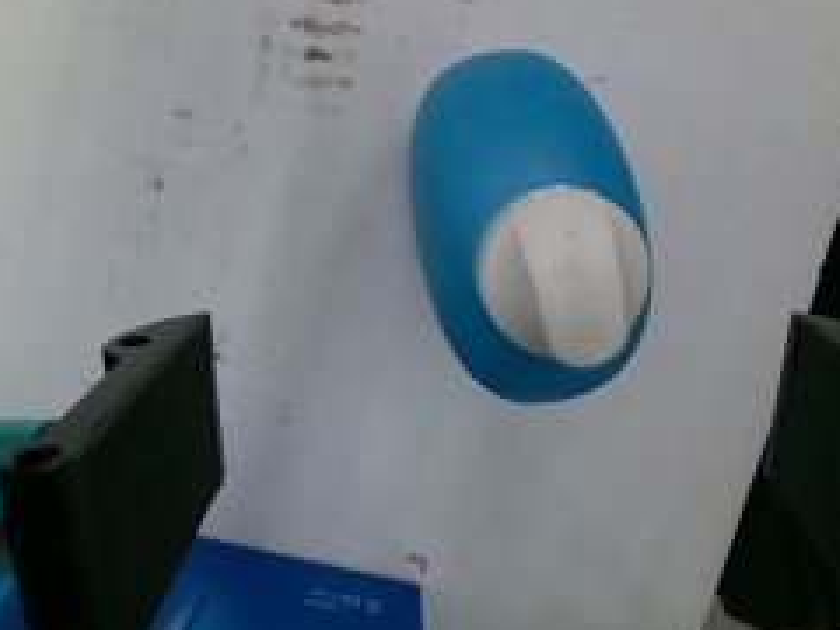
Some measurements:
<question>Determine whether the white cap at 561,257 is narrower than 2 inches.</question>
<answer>yep</answer>
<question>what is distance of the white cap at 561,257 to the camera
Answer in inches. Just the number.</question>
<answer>5</answer>
